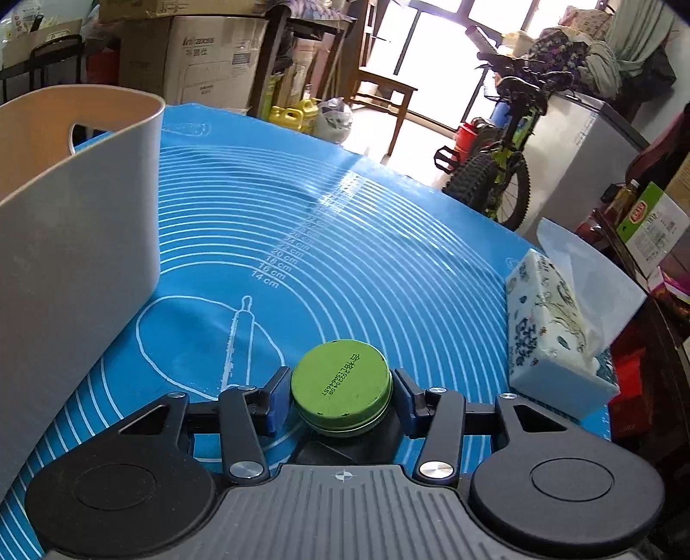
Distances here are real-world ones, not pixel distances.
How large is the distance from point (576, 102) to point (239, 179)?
1.461m

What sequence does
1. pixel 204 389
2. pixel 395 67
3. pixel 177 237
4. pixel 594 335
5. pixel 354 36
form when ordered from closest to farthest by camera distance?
pixel 204 389 → pixel 594 335 → pixel 177 237 → pixel 354 36 → pixel 395 67

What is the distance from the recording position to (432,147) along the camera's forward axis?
210.5cm

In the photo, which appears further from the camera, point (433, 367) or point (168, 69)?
point (168, 69)

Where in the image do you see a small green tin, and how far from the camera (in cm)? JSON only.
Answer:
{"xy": [341, 379], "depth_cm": 12.5}

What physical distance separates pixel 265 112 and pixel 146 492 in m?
1.390

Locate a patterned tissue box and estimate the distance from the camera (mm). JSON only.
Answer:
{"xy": [548, 328], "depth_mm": 190}

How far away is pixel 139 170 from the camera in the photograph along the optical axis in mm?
107

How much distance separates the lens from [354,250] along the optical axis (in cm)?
26.4

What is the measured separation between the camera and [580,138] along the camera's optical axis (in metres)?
0.849

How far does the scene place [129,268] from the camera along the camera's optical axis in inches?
5.28

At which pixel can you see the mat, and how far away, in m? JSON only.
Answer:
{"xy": [345, 241], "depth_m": 0.268}

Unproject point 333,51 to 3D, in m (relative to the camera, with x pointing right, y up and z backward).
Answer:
(-0.054, 1.327, -1.319)

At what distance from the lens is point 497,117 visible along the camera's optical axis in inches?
66.92

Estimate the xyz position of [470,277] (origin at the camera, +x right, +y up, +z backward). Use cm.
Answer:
(12.0, 2.4, -28.8)

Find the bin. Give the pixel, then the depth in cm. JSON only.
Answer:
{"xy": [78, 241], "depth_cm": 9.0}

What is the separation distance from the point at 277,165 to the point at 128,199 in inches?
9.68

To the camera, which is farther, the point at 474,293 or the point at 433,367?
the point at 474,293

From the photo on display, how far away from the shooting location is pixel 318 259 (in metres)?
0.245

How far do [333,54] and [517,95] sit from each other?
124.8 centimetres

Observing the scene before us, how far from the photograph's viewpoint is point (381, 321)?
221 millimetres
